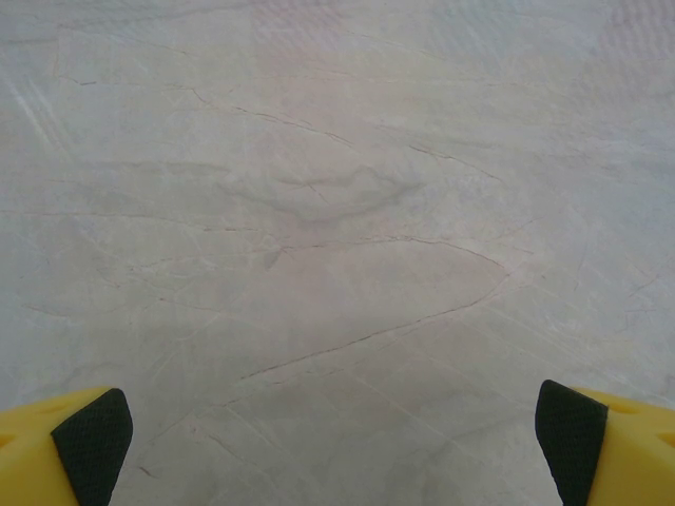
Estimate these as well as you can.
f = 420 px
foreground pick, the point at (462, 240) vs the point at (353, 369)	point at (353, 369)
foreground pick, the point at (201, 389) vs the point at (583, 472)	point at (583, 472)
foreground pick, the point at (230, 311) vs the point at (63, 467)	point at (63, 467)
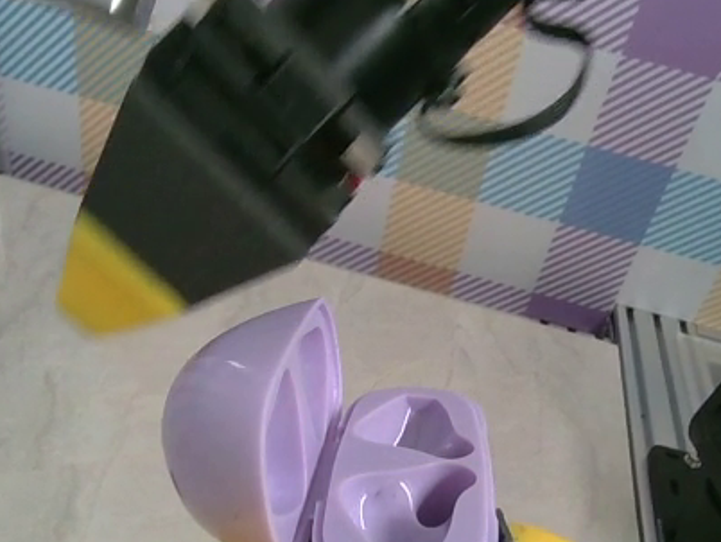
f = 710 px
foreground pick, the point at (110, 489) vs the point at (630, 243)	point at (110, 489)
foreground pick, the point at (675, 289) vs the point at (58, 395)	point at (58, 395)
foreground pick, the point at (599, 478) vs the point at (438, 320)	point at (599, 478)
